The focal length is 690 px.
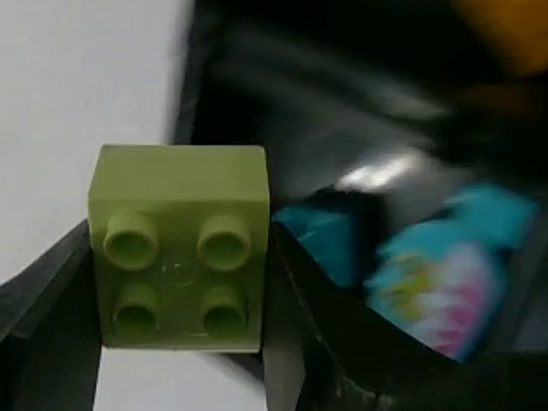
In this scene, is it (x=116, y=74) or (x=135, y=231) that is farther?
(x=116, y=74)

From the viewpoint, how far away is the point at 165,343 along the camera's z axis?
133 mm

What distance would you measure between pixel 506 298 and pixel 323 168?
0.358ft

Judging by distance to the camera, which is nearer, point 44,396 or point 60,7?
point 44,396

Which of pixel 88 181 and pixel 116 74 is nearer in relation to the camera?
pixel 116 74

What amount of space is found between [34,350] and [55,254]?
0.121ft

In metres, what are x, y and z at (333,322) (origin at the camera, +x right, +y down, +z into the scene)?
(0.008, 0.015, 0.092)

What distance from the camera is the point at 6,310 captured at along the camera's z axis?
0.092m

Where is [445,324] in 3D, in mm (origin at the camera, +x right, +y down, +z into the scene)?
(61, 42, 258)

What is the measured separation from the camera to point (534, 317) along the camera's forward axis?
0.195 metres

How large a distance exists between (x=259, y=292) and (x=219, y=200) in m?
0.021

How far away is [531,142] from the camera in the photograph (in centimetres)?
18.2

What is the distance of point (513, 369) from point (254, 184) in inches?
3.49

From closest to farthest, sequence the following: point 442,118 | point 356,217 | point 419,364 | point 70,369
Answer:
point 419,364, point 70,369, point 442,118, point 356,217

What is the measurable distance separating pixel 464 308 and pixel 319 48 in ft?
0.353

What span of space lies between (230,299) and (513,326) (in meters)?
0.109

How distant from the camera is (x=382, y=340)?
87mm

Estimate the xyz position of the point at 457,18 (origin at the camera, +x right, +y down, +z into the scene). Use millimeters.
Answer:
(68, -70, 258)

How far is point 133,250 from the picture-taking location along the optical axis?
0.123 m

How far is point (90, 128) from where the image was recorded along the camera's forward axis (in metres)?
0.401

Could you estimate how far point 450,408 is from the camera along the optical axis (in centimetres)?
4.3

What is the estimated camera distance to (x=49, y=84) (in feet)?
1.354

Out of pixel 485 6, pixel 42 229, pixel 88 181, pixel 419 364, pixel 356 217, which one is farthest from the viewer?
pixel 42 229
